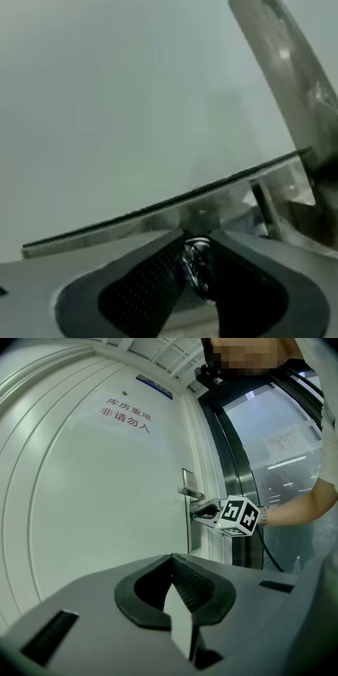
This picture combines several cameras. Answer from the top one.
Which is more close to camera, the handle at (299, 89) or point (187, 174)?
the handle at (299, 89)
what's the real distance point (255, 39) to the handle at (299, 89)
3.2 centimeters
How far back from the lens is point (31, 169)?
15.5 centimeters
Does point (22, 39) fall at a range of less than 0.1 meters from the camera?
no
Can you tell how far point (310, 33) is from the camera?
12.3 centimeters
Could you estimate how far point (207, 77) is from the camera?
13.6 centimeters
